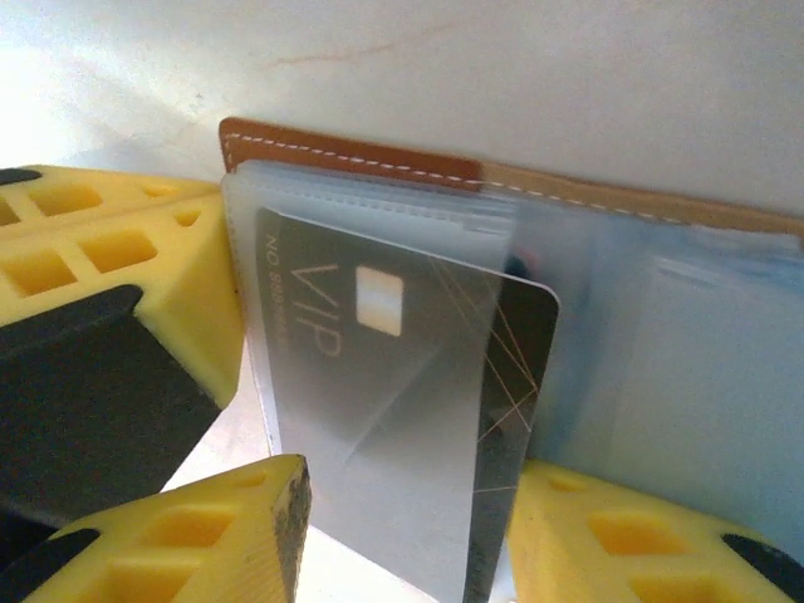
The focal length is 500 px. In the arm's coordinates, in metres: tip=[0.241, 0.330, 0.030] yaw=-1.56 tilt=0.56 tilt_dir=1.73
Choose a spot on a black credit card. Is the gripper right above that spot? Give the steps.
Black credit card: at (390, 377)
Going straight down, the gripper lands at: (413, 468)
Gap right in the picture ≈ -0.005 m
Gap up in the picture ≈ 0.021 m
Picture right, in the arm's axes = (cos(yaw), sin(yaw)) = (cos(-1.56), sin(-1.56)) = (0.011, -1.000)
Picture up, in the arm's axes = (-sin(yaw), cos(yaw)) = (1.000, 0.011)
Move = gap right * picture right + gap up * picture up = -0.005 * (0.011, -1.000) + 0.021 * (1.000, 0.011) = (0.021, 0.005) m
New position = tip + move = (0.241, 0.330) + (0.021, 0.005) = (0.262, 0.335) m
Distance to move = sqrt(0.021^2 + 0.005^2) = 0.022 m
Lined up (within 0.02 m)? 0.022 >= 0.02, so no
